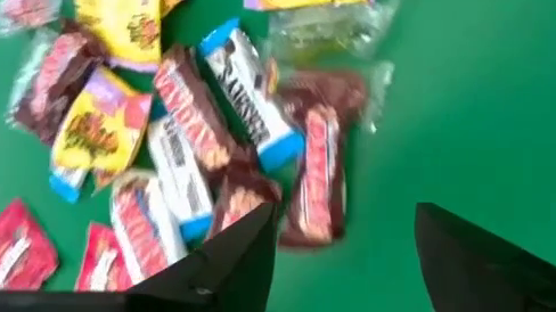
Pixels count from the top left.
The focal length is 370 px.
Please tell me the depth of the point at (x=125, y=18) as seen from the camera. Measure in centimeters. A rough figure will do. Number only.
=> 25
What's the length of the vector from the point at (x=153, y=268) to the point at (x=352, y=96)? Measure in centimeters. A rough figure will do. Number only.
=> 17
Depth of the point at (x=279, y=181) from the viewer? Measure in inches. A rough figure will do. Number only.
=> 9
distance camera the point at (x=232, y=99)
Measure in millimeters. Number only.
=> 229
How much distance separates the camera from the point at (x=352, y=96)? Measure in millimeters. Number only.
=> 203
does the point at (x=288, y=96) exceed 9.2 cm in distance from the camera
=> Yes.
